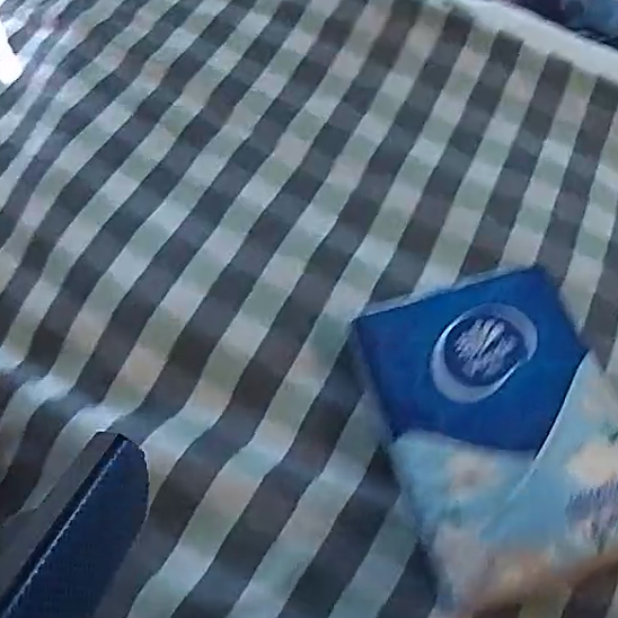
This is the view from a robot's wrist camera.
When adding a border on one side to centre the blue tissue pack, which side is left without a border, right or left? Left.
Sweeping sideways from the photo's centre, which direction gets you to the edge without ever passing the blue tissue pack, right or left? Left.
